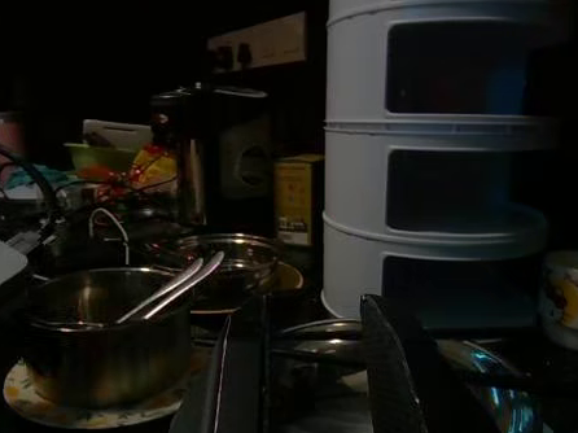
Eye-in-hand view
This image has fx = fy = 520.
> Measure the width of the steel bowl at (110, 363) from the image.
4.8 inches
> Tell me how far into the scene the steel bowl at (110, 363) sits, measured from the camera.
15.6 inches
